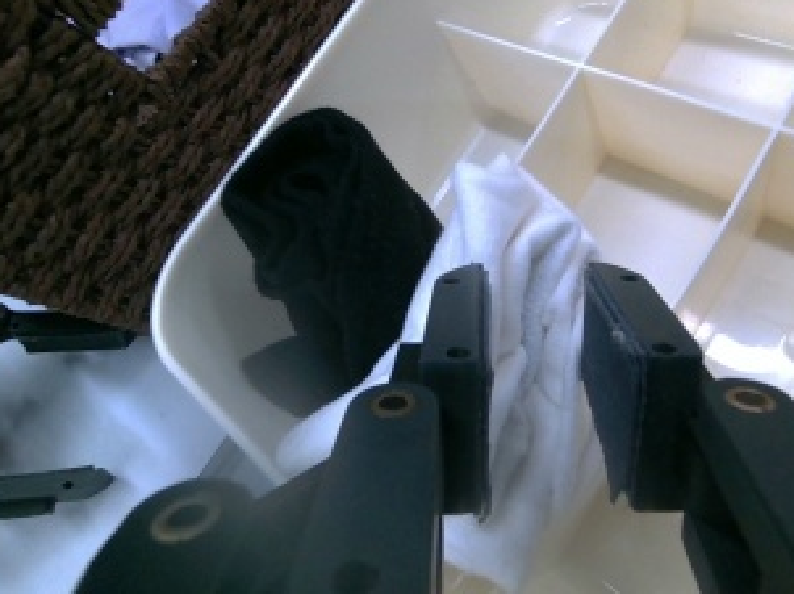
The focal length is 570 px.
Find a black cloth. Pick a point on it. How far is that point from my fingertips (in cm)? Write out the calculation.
Where the fingertips would meet: at (530, 321), depth ≈ 11.2 cm
Black cloth: at (337, 227), depth ≈ 13.9 cm
Ahead = object depth − fingertip depth = 13.9 − 11.2 = 2.7 cm
Right of the fingertips ≈ -4.5 cm
Down from the fingertips ≈ -2.1 cm
Total distance = √(ahead² + right² + down²) = √(2.7² + (-4.5)² + (-2.1)²) = 5.7 cm
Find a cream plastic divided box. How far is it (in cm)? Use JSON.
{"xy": [721, 61], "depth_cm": 19.9}
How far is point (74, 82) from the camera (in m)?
0.180
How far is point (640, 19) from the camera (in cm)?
17.8
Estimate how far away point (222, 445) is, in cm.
22.0
